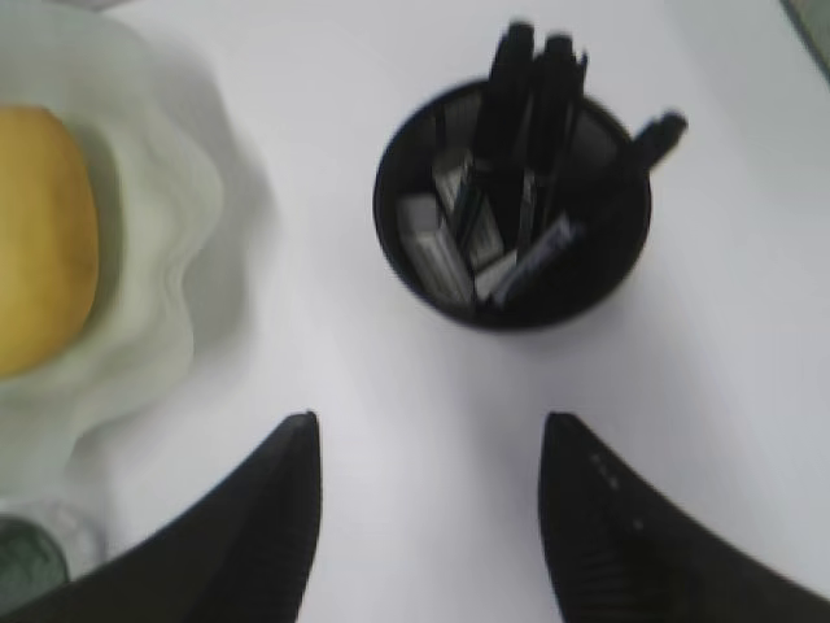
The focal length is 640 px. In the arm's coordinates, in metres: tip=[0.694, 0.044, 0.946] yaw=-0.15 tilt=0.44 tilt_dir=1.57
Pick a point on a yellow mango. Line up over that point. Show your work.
Yellow mango: pixel (47, 207)
Spot straight below the gripper: (446, 384)
Error right in the image ≈ -0.160 m
Error up in the image ≈ 0.072 m
Image right, in the arm's axes = (cos(yaw), sin(yaw)) = (cos(-0.15), sin(-0.15)) = (0.989, -0.149)
Image up, in the arm's axes = (-sin(yaw), cos(yaw)) = (0.149, 0.989)
Move = error right × image right + error up × image up = -0.160 × (0.989, -0.149) + 0.072 × (0.149, 0.989) = (-0.148, 0.095) m
Target = tip + move = (0.694, 0.044) + (-0.148, 0.095) = (0.546, 0.139) m
Length of the move = √((-0.148)² + 0.095²) = 0.176 m
Lined up before the move (within 0.02 m)? 0.176 ≥ 0.02, so no
